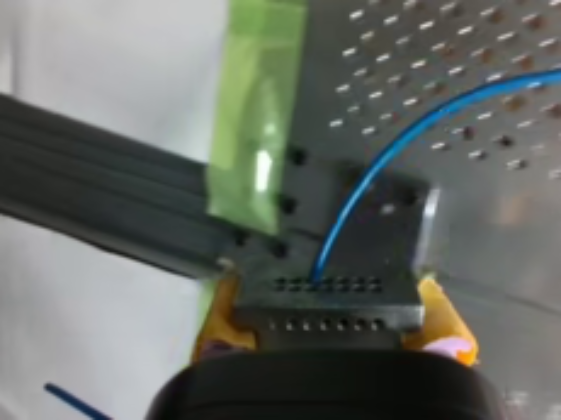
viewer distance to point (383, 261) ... 29.9 cm
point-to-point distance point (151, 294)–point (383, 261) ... 17.5 cm
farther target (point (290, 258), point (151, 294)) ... point (151, 294)
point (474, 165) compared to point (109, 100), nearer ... point (474, 165)
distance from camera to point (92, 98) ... 38.9 cm
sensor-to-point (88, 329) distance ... 41.6 cm
